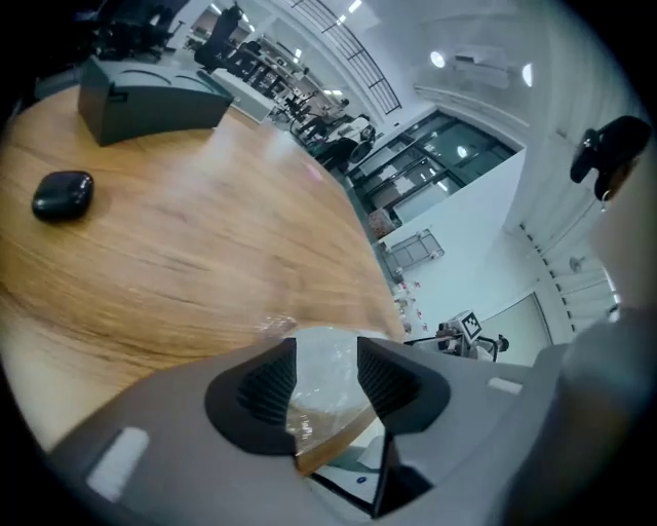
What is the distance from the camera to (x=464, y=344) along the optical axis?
10.90 inches

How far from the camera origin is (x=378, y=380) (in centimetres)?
7.5

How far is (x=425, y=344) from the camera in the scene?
0.288 metres

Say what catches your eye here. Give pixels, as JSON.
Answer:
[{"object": "bagged slipper", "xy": [325, 349]}]
